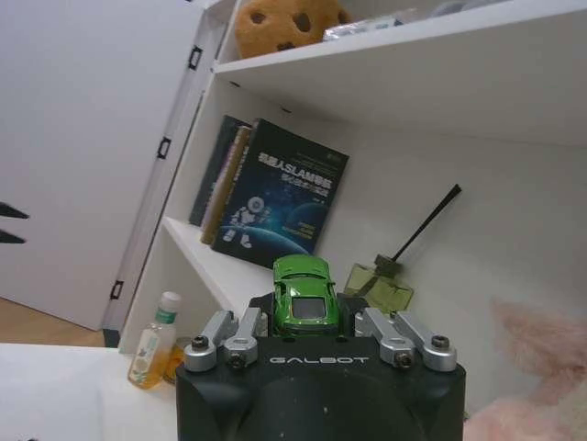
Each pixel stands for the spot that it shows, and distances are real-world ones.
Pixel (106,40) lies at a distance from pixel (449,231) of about 214 centimetres.
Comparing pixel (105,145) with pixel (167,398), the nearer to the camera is pixel (167,398).
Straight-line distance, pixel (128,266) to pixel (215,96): 171 centimetres.
